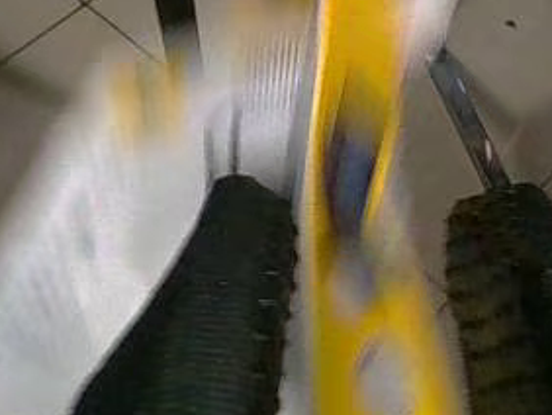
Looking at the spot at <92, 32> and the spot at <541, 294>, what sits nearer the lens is the spot at <541, 294>.
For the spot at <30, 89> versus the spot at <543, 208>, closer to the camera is the spot at <543, 208>.
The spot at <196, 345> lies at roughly 2.7 in from the camera.
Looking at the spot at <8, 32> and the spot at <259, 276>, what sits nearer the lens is the spot at <259, 276>.
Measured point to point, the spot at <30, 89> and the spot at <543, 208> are 34.4 in apart.
